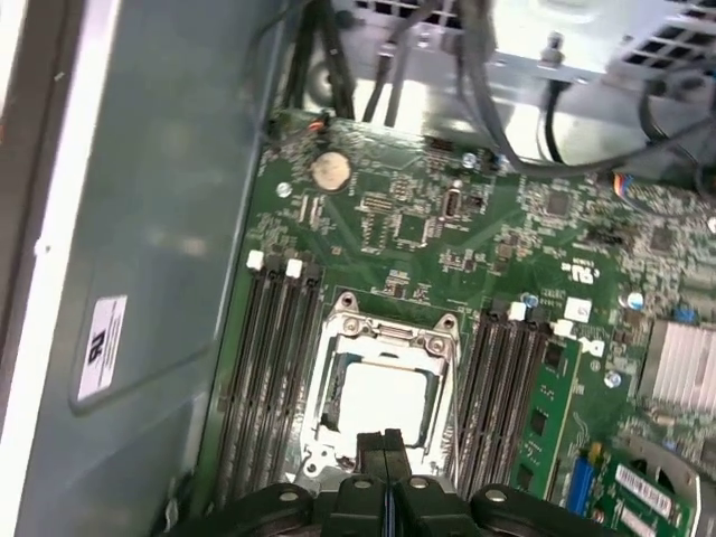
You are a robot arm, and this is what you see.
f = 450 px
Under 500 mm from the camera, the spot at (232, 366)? yes
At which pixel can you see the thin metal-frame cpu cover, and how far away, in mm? (337, 392), 239 mm
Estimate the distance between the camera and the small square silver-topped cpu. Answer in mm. I'd say 232 mm.
